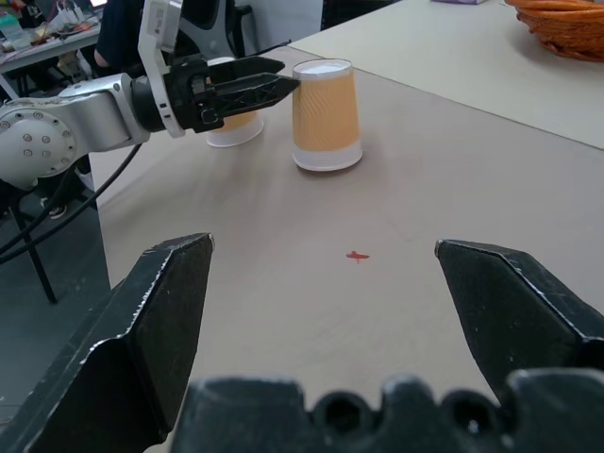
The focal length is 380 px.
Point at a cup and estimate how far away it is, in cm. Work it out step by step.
Location: (326, 117)
Opposite edges: (325, 59), (328, 170)
Apparent span = √((328 - 325)² + (170 - 59)²) = 111 px
Physical span ≈ 9.6 cm
Depth = focal length × physical span / apparent span = 380 × 9.6 / 111 = 32.9 cm
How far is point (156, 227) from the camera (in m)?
0.347
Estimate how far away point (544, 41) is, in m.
0.436
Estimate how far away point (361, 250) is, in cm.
27.0
